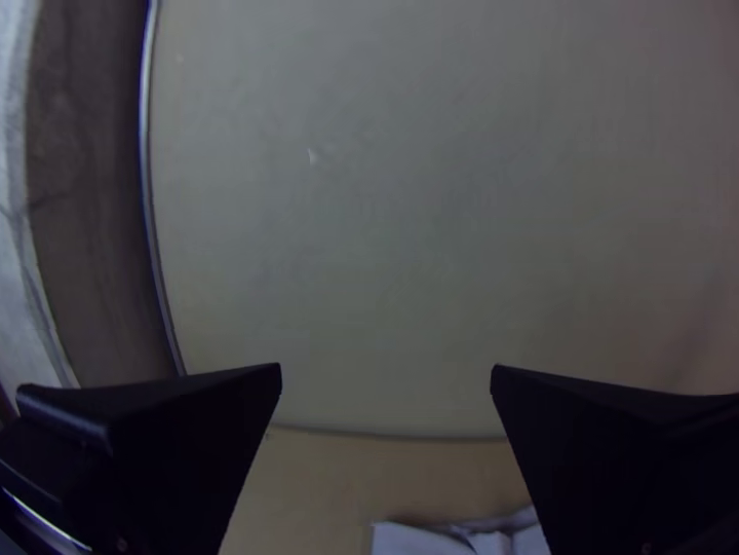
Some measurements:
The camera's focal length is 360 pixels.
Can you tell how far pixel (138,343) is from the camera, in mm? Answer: 512 millimetres
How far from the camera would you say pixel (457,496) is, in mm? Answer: 470 millimetres
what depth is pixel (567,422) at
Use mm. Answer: 63 millimetres
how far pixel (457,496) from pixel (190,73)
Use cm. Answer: 78 centimetres
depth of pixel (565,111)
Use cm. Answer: 40 centimetres
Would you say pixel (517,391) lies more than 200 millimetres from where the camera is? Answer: No
